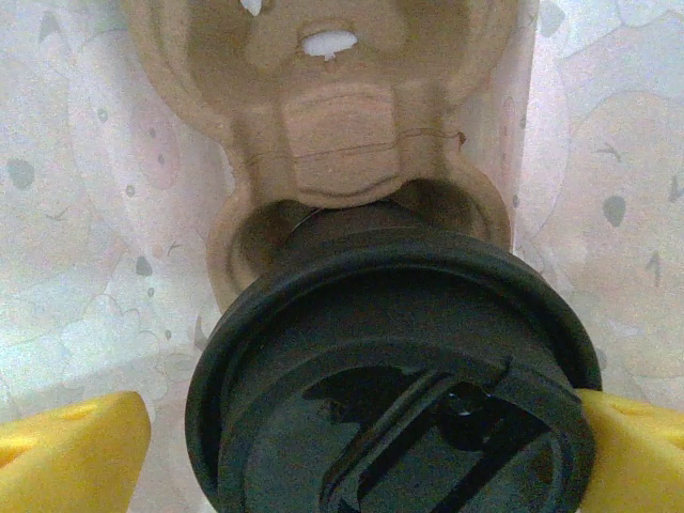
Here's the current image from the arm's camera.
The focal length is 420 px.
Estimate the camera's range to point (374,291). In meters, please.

0.080m

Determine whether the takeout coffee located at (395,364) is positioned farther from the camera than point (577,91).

No

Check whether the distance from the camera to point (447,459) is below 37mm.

No

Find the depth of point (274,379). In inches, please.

2.8in

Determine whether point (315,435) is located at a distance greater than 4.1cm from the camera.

Yes

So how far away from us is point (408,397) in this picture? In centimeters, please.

7.1cm

